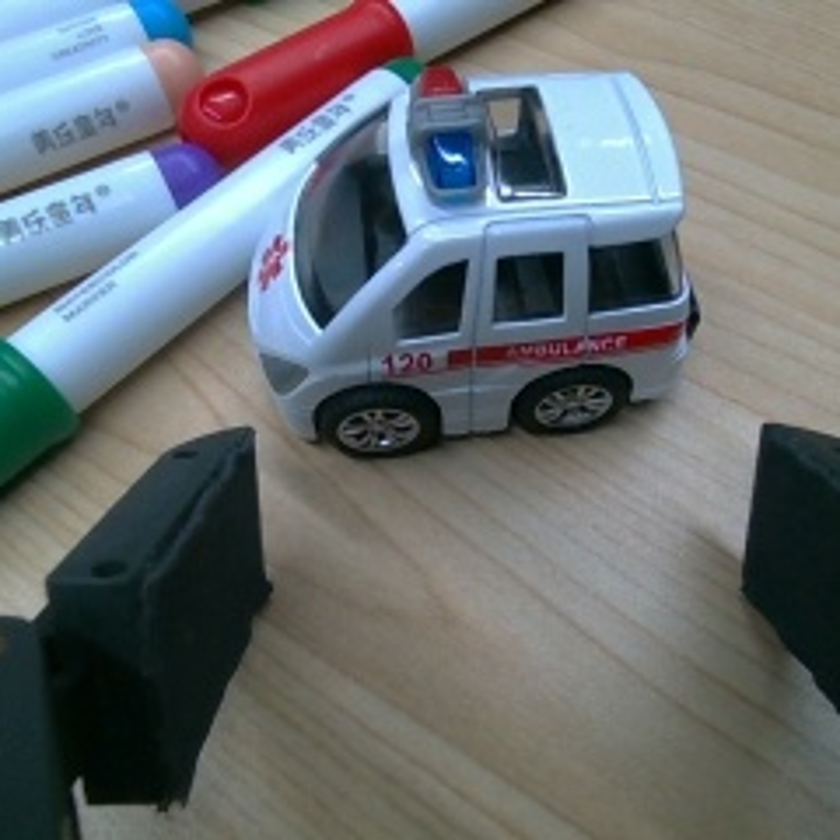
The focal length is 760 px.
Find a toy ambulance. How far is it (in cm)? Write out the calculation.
Position in the image: (474, 306)
Edge pixels: (252, 283), (672, 226)
Size in pixels = √((672 − 252)² + (283 − 226)²) = 424 px
Actual size ≈ 5.7 cm
Distance from the camera = focal length × actual size / size in pixels = 760 × 5.7 / 424 = 10.2 cm
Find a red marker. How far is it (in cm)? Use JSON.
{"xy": [253, 99], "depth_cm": 13.5}
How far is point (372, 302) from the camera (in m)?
0.092
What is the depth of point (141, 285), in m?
0.115
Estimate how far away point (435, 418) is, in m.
0.108
